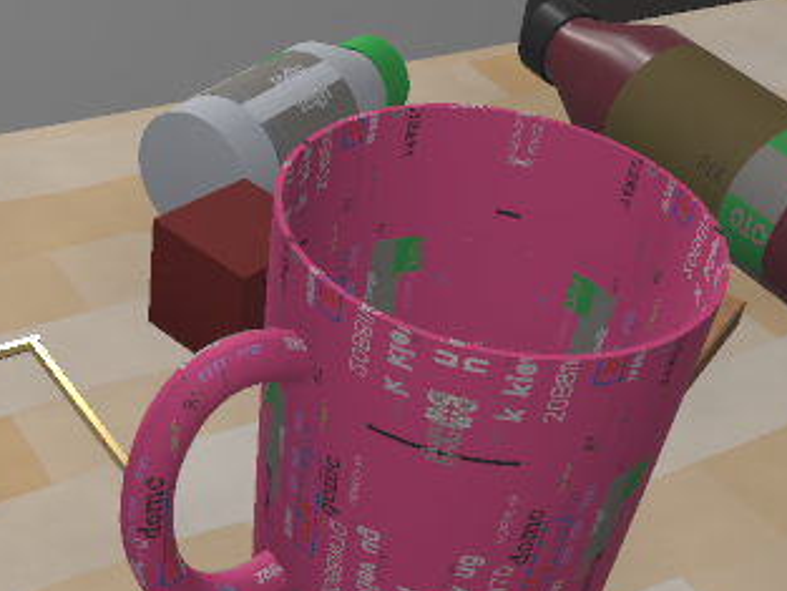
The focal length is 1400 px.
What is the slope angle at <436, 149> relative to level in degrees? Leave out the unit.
89

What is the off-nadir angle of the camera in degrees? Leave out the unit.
55

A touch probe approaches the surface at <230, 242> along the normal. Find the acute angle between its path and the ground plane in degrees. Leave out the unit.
90

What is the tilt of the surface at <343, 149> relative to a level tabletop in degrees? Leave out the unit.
89

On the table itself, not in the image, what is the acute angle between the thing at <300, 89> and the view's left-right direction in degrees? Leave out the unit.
57

